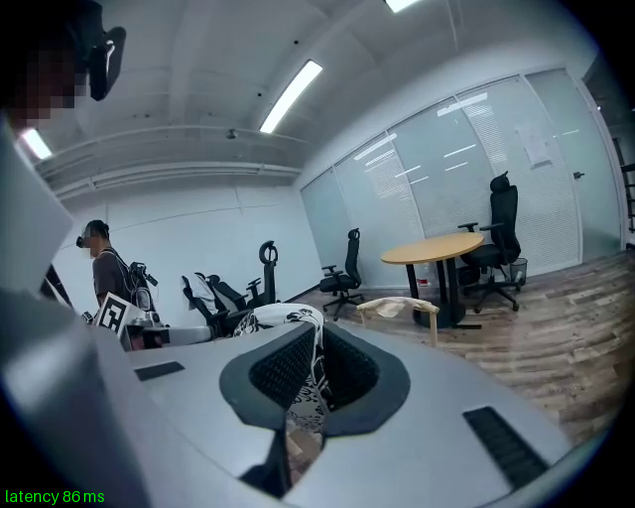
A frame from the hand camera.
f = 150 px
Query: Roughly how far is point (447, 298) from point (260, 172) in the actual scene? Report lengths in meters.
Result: 3.65 meters.
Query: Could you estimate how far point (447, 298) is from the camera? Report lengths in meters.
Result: 1.42 meters.
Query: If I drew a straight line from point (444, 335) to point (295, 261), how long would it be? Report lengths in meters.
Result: 2.85 meters.
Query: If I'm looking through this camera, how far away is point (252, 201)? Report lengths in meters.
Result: 2.93 meters.
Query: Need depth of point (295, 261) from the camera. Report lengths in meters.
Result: 3.28 meters.
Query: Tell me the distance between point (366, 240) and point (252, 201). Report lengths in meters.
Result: 2.41 meters.
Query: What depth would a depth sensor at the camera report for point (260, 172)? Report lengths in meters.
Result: 2.68 meters.
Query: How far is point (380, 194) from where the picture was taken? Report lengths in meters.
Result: 2.12 meters.
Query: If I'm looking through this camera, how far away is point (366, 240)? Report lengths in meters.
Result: 2.50 meters.
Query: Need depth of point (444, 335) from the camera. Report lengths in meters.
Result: 0.97 meters.
